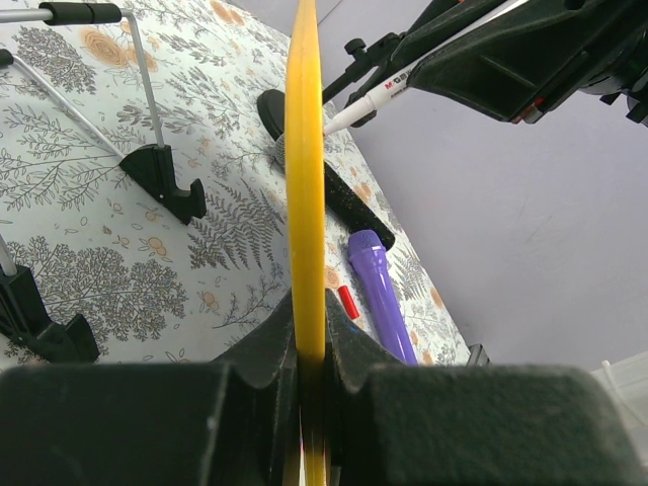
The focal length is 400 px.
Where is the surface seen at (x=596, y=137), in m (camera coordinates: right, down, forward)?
(0.455, -0.177, 0.635)

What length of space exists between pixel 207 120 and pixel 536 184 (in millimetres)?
565

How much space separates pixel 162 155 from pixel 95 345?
15.3 cm

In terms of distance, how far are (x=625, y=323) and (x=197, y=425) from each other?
0.823 metres

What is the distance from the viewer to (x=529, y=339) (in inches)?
28.98

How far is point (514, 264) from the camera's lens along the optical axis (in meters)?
0.726

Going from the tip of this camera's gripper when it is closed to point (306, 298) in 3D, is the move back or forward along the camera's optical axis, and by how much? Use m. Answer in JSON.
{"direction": "back", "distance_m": 0.072}

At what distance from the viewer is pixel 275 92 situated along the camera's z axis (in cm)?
57.4

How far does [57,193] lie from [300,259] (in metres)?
0.256

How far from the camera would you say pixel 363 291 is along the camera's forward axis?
524 millimetres

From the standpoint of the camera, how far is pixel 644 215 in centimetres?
62.1

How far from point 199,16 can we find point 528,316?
73.1cm

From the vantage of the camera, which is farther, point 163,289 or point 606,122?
point 606,122

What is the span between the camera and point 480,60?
197 millimetres

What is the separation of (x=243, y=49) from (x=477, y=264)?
558mm

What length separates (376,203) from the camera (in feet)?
2.371

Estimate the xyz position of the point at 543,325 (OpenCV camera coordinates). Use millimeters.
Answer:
(415, 144, 720)

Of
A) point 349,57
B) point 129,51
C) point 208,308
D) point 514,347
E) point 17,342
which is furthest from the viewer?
point 349,57

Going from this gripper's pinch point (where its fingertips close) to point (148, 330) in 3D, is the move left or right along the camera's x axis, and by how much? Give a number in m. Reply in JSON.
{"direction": "left", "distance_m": 0.112}

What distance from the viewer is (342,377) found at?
70mm

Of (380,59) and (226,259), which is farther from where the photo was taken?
(380,59)

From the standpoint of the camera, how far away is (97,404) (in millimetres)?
32

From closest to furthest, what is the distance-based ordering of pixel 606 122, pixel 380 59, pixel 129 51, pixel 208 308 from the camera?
1. pixel 208 308
2. pixel 129 51
3. pixel 380 59
4. pixel 606 122

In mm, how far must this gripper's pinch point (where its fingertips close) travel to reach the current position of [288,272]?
269

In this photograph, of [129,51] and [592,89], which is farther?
[129,51]

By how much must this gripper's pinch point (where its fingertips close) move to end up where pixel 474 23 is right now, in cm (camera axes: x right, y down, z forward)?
(8.1, -13.0, 4.8)

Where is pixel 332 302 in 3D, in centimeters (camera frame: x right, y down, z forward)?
(0.5, 1.8, 12.8)
